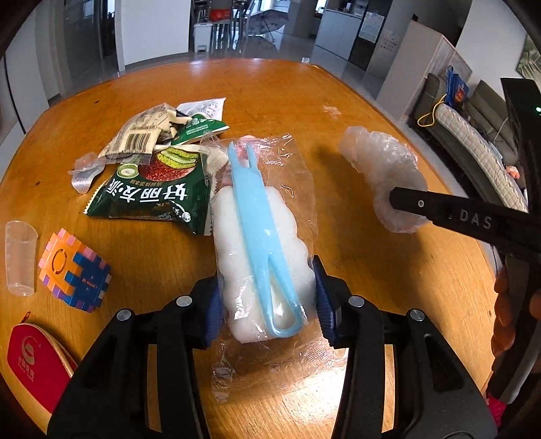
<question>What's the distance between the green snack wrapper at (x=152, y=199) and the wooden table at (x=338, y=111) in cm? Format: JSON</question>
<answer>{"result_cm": 30.9}</answer>
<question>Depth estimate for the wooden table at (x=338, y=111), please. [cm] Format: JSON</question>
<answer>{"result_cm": 30.5}</answer>
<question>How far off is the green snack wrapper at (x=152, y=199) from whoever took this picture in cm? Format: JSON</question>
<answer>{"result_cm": 13.3}</answer>
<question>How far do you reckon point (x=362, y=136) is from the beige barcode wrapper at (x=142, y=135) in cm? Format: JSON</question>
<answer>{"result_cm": 20.3}</answer>
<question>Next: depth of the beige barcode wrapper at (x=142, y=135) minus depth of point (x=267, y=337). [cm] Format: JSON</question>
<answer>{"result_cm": 6.2}</answer>
